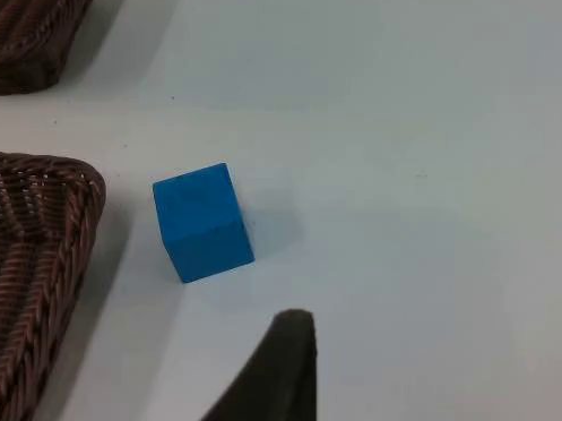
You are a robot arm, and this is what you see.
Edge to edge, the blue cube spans 4.9 cm.
